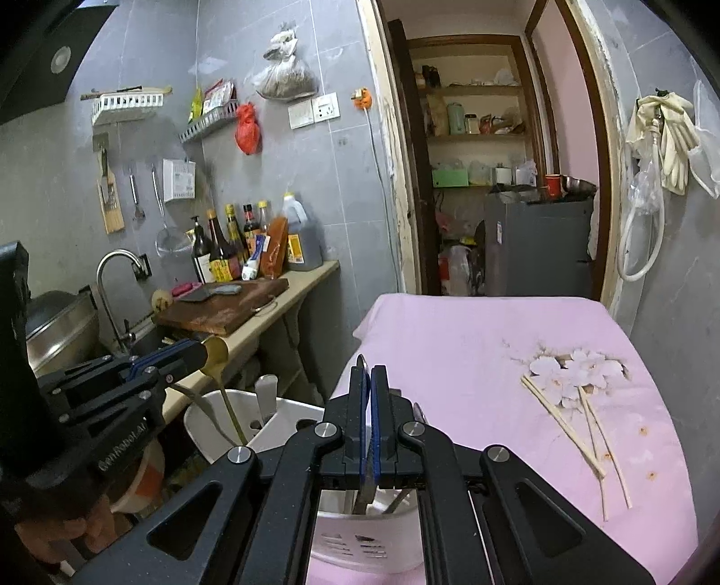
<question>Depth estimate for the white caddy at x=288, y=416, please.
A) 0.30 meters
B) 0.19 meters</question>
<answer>B</answer>
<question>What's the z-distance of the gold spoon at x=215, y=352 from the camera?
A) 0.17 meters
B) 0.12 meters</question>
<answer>A</answer>
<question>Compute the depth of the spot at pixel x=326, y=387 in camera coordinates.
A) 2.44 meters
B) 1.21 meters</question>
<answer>B</answer>
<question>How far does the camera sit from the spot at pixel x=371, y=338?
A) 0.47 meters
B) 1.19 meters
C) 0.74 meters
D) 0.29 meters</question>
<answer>A</answer>
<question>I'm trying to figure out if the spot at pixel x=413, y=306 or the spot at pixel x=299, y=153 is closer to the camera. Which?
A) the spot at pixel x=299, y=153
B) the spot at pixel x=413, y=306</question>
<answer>B</answer>
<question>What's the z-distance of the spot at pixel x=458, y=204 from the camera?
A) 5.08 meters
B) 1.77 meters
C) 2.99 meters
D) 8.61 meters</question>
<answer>B</answer>
